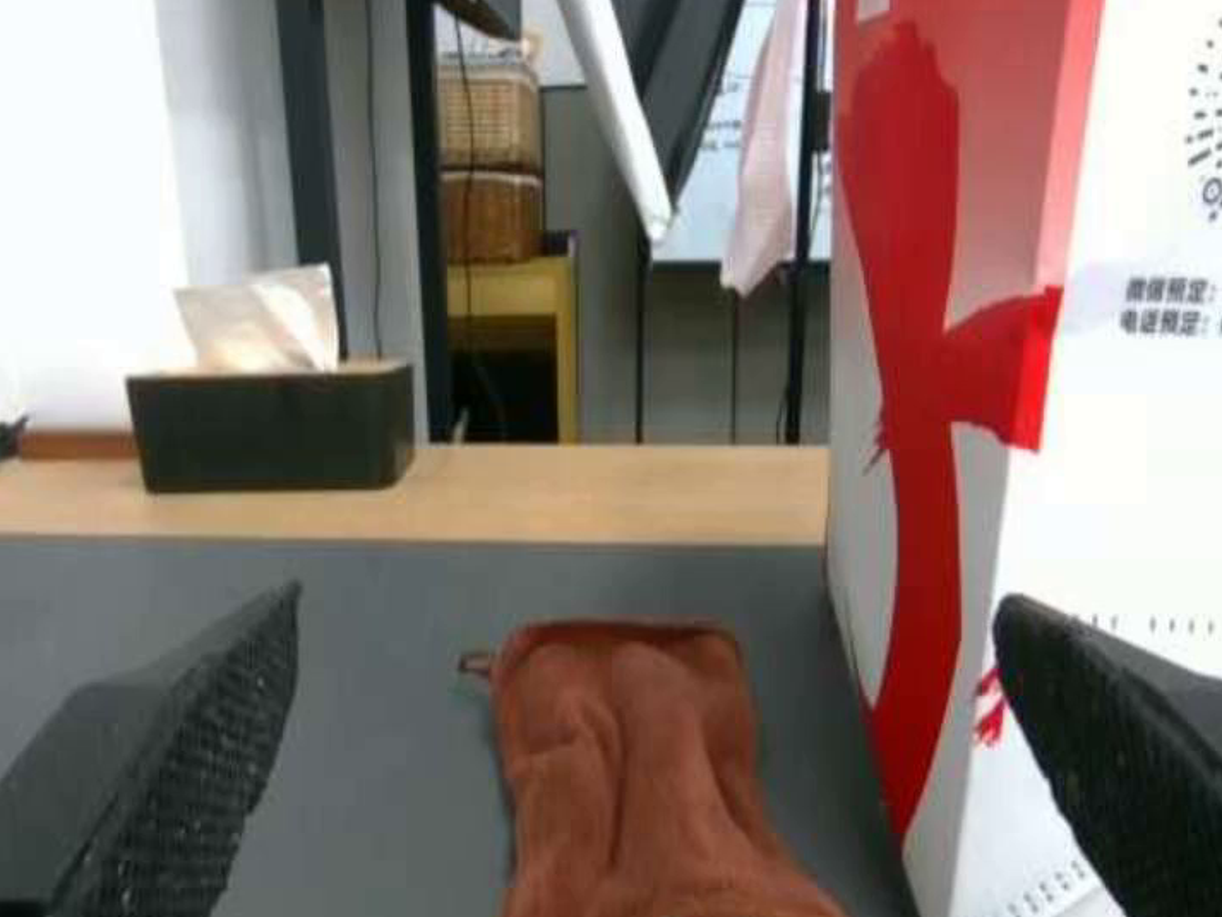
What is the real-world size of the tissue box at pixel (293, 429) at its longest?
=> around 24.4 centimeters
